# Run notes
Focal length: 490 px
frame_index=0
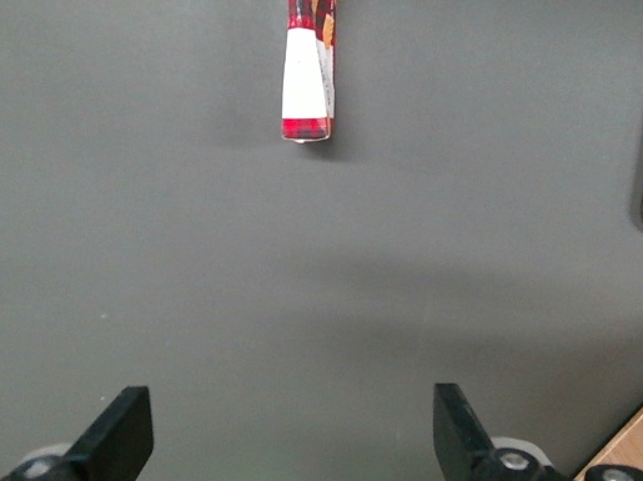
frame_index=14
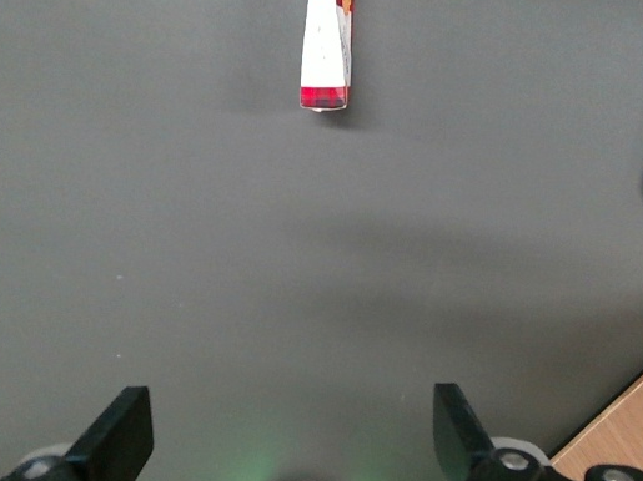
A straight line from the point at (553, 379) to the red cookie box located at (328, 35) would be 500mm long.
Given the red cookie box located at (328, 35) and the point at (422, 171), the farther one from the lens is the point at (422, 171).
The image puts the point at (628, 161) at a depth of 524mm.
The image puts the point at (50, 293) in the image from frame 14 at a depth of 610mm.
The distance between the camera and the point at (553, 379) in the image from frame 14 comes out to 613mm.
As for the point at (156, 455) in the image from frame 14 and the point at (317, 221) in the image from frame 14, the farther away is the point at (156, 455) in the image from frame 14.
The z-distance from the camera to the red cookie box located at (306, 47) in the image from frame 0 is 403mm.
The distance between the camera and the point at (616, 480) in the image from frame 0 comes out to 95mm.
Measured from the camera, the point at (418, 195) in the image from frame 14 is 548mm away.
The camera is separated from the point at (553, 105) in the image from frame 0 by 507mm.
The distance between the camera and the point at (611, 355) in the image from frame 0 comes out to 572mm.
